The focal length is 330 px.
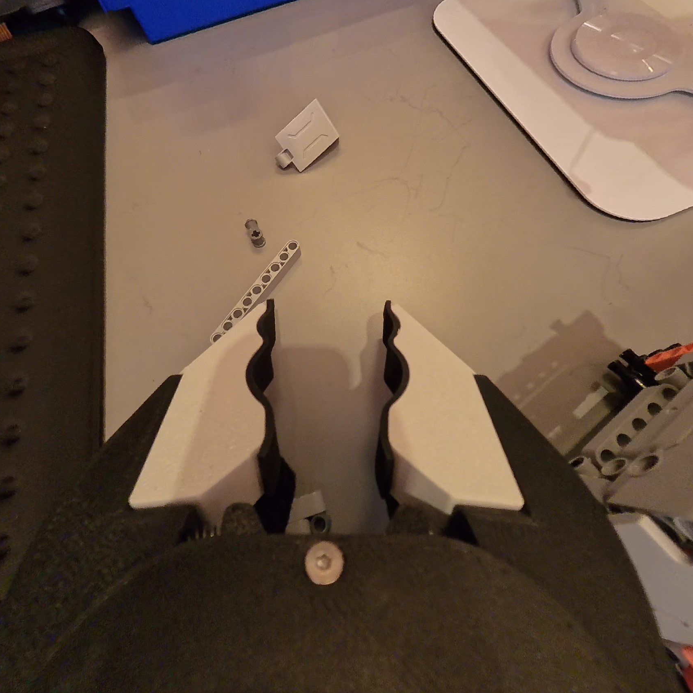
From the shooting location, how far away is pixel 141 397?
0.524 feet

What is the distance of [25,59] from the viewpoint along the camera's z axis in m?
0.213

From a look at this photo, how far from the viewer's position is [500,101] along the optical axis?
0.213m

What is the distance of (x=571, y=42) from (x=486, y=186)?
0.417 ft

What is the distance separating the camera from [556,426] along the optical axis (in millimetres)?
154

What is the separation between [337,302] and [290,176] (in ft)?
0.308

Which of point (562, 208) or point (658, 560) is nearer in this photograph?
point (658, 560)

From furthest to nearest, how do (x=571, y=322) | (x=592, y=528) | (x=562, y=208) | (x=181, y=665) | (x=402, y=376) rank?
(x=562, y=208) > (x=571, y=322) > (x=402, y=376) > (x=592, y=528) > (x=181, y=665)

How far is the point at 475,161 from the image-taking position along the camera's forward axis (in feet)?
0.661

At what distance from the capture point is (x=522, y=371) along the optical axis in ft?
0.530

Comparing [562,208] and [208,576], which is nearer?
[208,576]

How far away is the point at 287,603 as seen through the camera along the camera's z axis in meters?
0.046

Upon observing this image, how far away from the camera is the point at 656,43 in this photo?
0.696ft

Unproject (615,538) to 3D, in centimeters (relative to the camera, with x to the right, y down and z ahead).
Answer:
(4.6, 3.3, 6.1)

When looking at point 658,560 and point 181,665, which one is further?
point 658,560

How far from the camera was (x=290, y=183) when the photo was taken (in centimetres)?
20.0

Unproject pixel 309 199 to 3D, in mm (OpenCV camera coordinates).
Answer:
(-24, -90, 196)

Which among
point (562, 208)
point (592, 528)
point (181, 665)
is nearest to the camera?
point (181, 665)

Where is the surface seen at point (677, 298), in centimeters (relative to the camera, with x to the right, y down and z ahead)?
(16.1, -2.4, 17.1)

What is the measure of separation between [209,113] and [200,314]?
15.5cm

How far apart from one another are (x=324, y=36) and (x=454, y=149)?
148 millimetres

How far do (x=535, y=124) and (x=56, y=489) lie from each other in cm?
31.6

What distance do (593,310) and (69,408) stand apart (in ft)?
0.834
